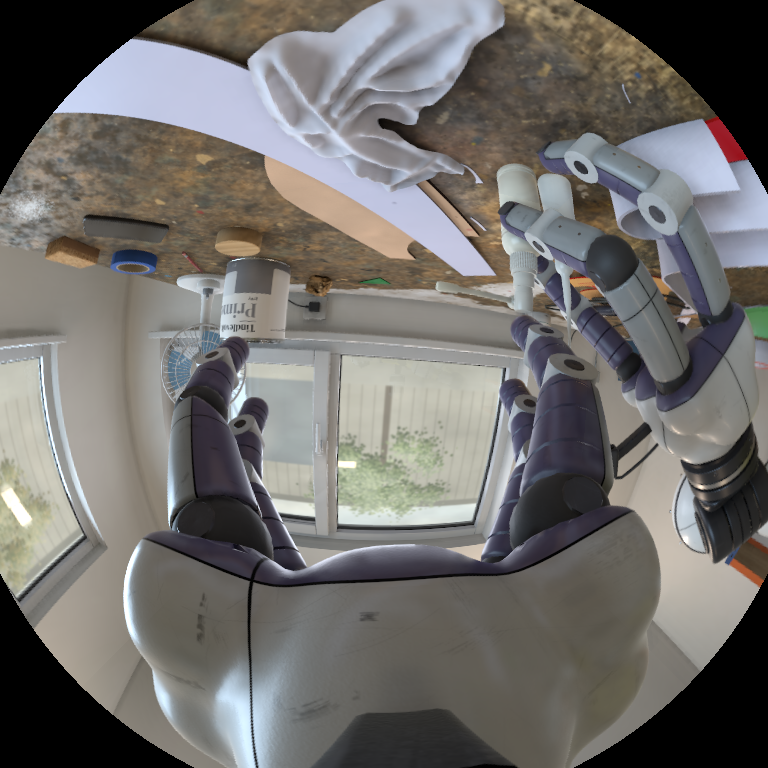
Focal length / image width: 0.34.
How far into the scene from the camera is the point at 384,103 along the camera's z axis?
3.98 inches

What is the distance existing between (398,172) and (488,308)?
79.4 centimetres

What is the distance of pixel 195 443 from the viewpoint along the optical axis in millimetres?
69

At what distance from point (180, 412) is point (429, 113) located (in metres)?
0.239

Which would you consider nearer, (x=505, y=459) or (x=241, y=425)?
(x=241, y=425)

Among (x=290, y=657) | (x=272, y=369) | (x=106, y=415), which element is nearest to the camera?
(x=290, y=657)

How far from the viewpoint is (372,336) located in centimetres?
86.1

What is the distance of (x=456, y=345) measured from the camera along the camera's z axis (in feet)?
2.915

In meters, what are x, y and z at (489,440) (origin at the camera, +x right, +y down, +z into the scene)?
(1.300, 0.696, 2.948)

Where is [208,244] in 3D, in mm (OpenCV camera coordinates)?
(-320, -255, 346)

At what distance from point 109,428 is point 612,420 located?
269.5cm

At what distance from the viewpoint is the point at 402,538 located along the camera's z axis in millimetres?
1165

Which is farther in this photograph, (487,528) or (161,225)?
(487,528)

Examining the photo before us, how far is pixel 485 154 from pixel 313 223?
0.258m

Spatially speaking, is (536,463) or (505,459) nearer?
(536,463)

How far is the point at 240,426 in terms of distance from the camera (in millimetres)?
173

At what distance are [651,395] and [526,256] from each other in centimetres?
14.3

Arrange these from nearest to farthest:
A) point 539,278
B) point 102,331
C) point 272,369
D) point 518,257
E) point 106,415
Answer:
point 518,257 → point 539,278 → point 102,331 → point 106,415 → point 272,369

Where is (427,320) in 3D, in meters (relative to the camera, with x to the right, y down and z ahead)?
(0.161, -0.235, 0.926)

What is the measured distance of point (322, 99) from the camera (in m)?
0.083

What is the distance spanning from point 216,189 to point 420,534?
1.451 meters

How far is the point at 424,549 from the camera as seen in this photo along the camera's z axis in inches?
1.70

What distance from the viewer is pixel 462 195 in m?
0.220
